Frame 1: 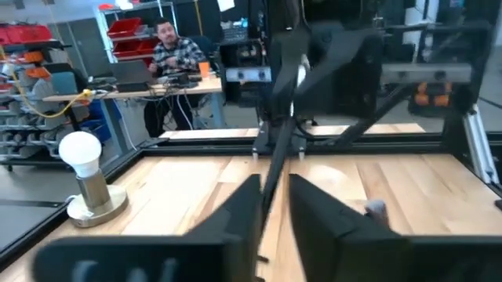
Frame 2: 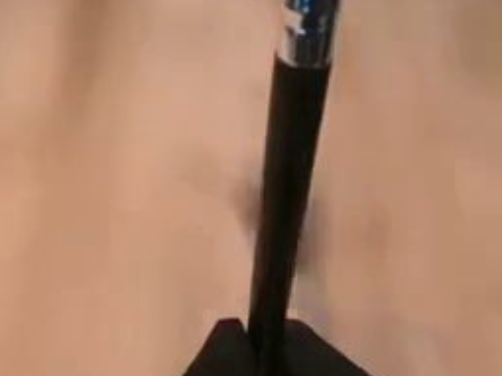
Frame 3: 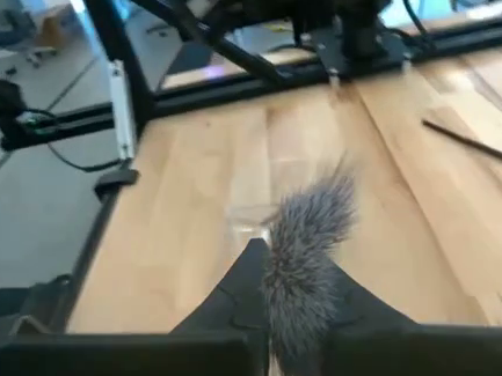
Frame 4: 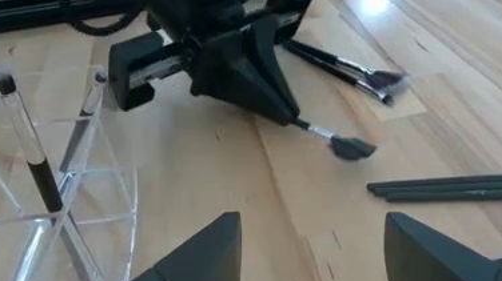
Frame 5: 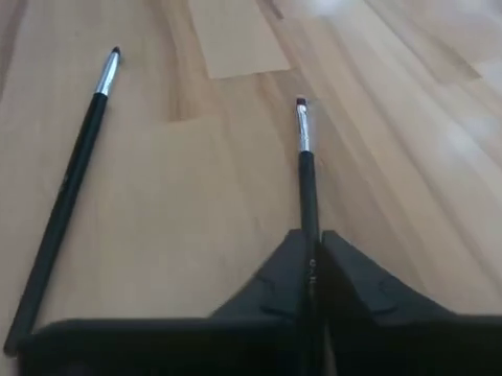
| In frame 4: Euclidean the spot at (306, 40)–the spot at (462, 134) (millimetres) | 193 |
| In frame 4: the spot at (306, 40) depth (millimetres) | 445 |
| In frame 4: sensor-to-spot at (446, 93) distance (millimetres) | 351 |
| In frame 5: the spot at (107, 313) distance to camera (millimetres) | 72 |
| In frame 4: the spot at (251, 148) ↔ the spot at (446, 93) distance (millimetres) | 170 |
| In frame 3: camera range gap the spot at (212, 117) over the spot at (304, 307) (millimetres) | 505 |
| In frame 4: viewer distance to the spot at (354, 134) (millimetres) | 322 |
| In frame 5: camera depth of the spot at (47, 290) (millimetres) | 76 |
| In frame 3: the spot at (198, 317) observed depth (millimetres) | 63 |
